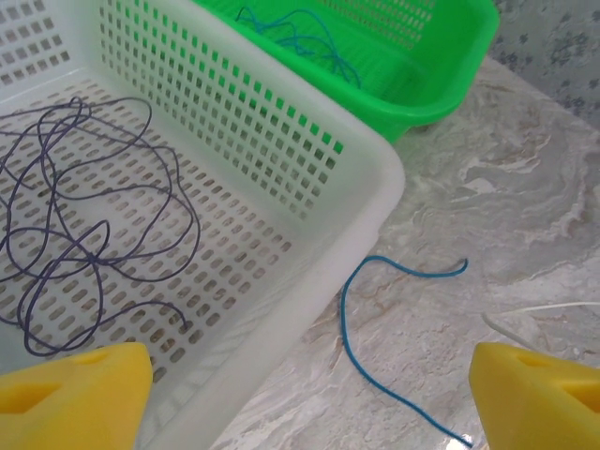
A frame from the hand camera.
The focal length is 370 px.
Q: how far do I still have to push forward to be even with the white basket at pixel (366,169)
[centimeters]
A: roughly 15.6 cm
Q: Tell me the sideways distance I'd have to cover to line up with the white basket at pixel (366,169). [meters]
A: right by 0.036 m
